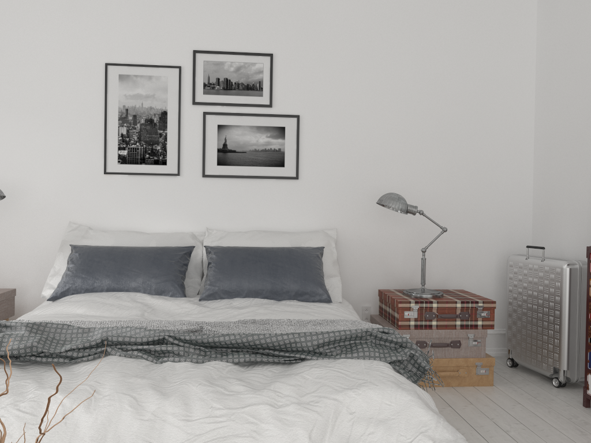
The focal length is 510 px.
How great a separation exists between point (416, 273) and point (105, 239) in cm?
231

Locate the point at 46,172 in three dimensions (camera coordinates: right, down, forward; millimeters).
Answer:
(-1810, -354, 3720)

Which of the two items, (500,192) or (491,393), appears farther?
(500,192)

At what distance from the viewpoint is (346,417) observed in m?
1.63

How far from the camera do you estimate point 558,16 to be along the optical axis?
3764 millimetres

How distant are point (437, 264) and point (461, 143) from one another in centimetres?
97

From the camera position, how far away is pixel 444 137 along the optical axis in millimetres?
3994

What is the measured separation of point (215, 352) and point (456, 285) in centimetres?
254

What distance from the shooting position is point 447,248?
401 centimetres

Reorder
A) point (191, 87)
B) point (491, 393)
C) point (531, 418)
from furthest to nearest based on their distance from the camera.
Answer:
point (191, 87)
point (491, 393)
point (531, 418)

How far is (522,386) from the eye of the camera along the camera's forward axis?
10.9ft

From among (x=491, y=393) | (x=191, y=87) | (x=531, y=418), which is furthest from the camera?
(x=191, y=87)

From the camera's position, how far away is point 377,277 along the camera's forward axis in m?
3.96

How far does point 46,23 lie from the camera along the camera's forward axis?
3703 mm

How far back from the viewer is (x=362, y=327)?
95.0 inches

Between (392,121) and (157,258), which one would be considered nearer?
(157,258)

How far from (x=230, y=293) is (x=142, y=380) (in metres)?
1.45

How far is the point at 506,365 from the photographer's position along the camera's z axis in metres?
3.79

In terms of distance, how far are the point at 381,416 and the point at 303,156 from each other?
8.28ft

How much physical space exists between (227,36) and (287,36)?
450 millimetres

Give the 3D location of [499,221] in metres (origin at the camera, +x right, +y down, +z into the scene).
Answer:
(1.61, 0.00, 4.04)

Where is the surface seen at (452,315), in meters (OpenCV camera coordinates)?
(1.00, 0.60, 3.25)
